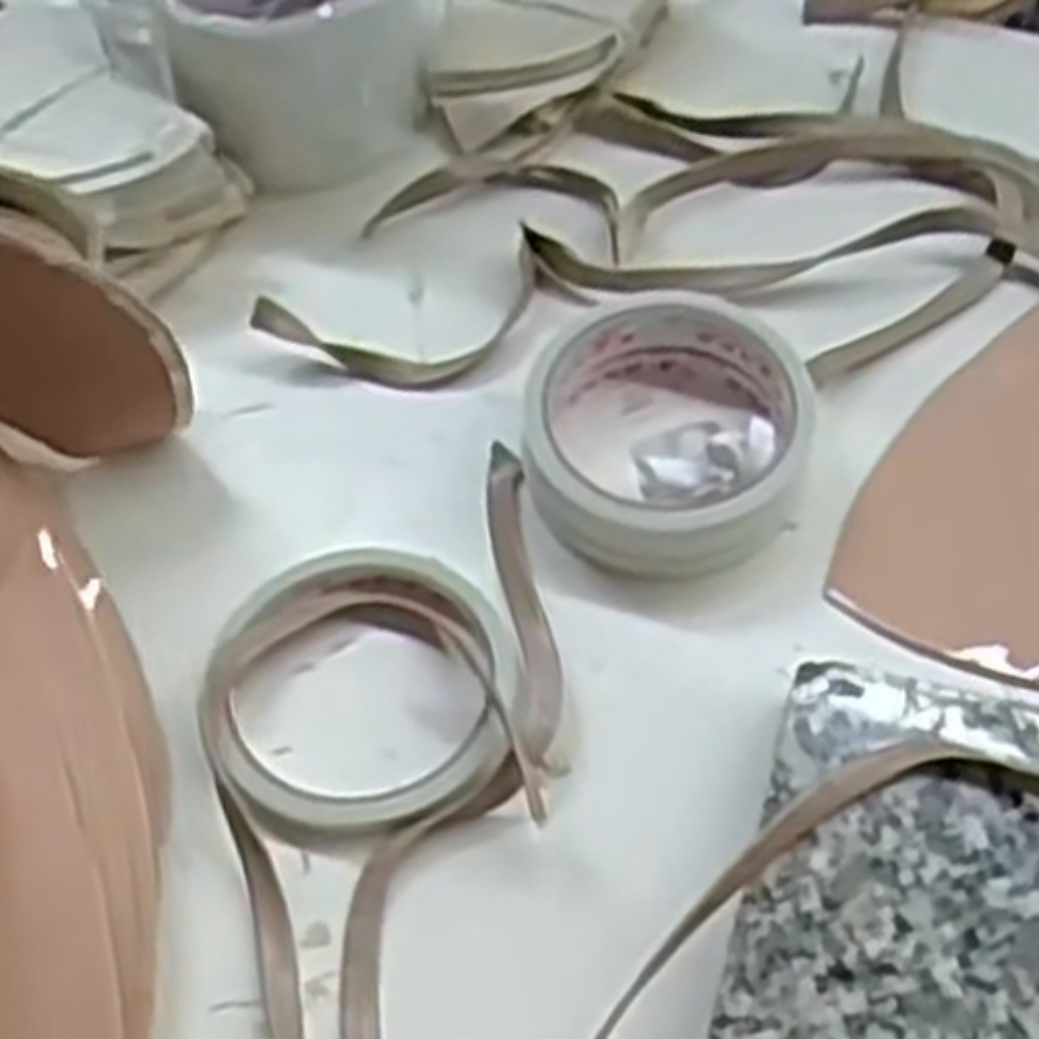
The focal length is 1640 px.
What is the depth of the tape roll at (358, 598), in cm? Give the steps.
Endpoints: (200, 736), (525, 738)
Real size ≈ 9.7 cm
Size in the image = √((525 − 200)² + (738 − 736)²) = 325 px
Depth = focal length × real size ÷ size in the image = 1640 × 9.7 ÷ 325 = 48.9 cm
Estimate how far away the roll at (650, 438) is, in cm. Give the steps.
Endpoints: (522, 436), (813, 436)
Real size ≈ 9.2 cm
Size in the image = 813 − 522 = 291 px
Depth = focal length × real size ÷ size in the image = 1640 × 9.2 ÷ 291 = 51.8 cm
